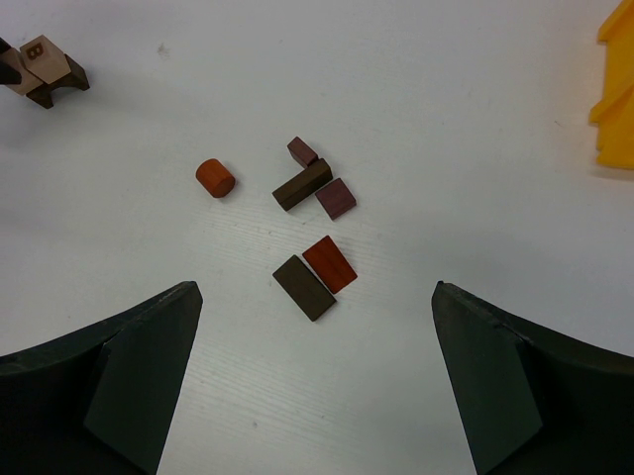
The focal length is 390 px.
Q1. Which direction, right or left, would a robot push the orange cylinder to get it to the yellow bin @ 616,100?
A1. right

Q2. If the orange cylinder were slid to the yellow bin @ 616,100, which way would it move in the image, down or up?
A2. up

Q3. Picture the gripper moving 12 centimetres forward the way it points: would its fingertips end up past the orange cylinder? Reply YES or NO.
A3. NO

